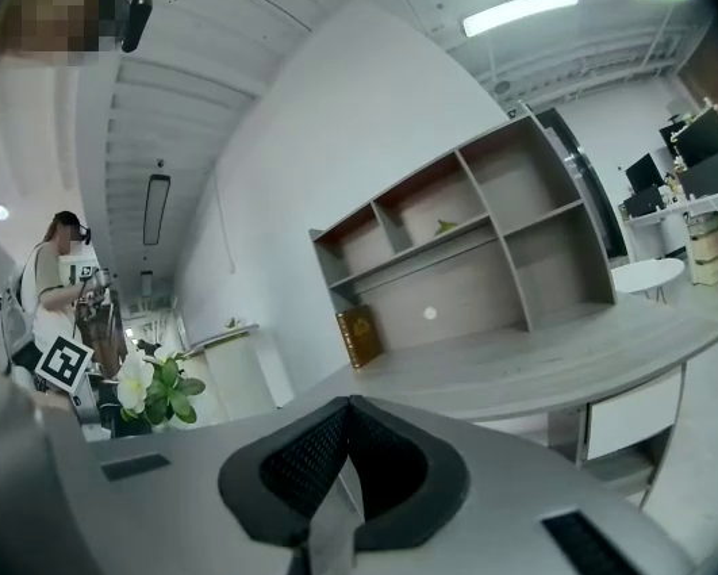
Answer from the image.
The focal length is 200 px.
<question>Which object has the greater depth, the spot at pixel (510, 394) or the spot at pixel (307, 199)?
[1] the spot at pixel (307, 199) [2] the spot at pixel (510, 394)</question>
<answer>1</answer>
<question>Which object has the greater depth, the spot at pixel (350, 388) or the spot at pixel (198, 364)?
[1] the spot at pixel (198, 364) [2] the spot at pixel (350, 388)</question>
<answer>1</answer>
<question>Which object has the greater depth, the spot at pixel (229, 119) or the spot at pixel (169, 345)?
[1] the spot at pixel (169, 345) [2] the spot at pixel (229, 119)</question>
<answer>1</answer>
